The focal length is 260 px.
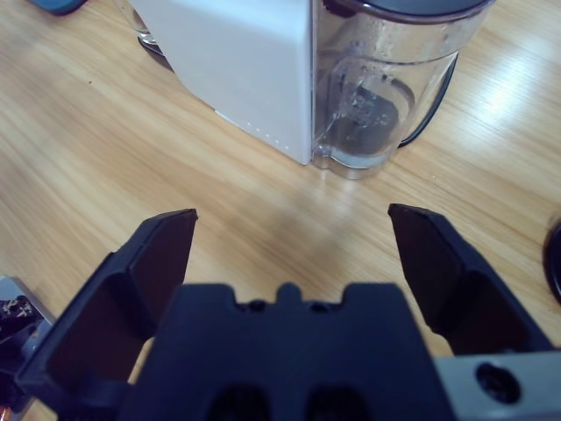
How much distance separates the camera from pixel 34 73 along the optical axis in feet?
1.12

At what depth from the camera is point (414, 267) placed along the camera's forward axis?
0.331ft

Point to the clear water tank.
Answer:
[390,83]

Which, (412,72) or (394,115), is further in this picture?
(394,115)

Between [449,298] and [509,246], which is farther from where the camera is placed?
[509,246]

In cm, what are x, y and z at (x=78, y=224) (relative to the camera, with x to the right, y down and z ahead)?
(-22.6, 0.2, 27.9)

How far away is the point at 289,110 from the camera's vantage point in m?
0.20

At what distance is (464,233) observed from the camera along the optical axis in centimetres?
24.4

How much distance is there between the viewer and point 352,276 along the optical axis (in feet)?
0.80

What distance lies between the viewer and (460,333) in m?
0.08

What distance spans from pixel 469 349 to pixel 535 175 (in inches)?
10.66

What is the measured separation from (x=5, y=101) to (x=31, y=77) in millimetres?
48

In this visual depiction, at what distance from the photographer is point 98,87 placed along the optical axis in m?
0.32

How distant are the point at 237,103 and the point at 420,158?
0.19 m

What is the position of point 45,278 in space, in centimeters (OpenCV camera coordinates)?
(-25.4, 5.8, 26.7)

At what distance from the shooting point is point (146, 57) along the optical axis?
0.33m

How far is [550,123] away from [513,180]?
0.08 m
